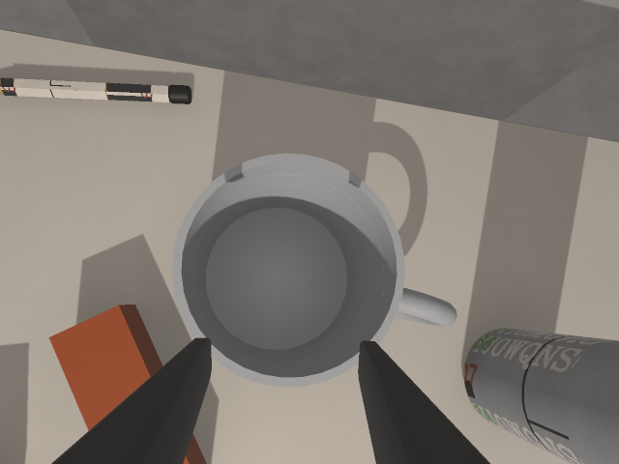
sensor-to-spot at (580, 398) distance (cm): 14.5
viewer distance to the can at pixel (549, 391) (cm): 16.0
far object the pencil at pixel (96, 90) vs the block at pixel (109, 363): pencil
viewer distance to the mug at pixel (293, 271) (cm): 21.9
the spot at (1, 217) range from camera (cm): 20.6
